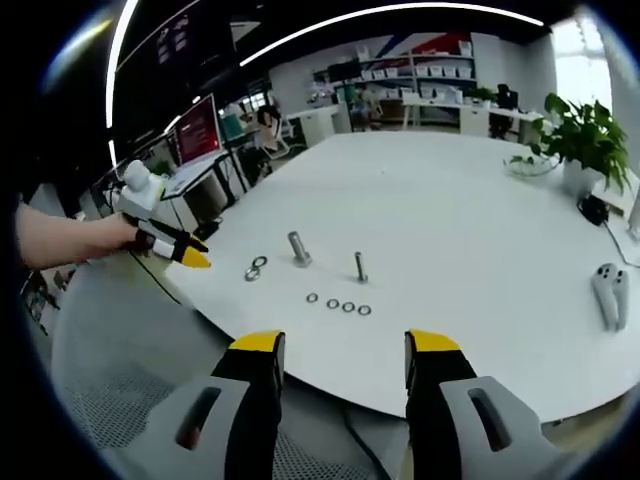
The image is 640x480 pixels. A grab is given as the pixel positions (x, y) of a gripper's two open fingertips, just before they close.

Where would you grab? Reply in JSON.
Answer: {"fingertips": [[284, 251], [311, 245]]}

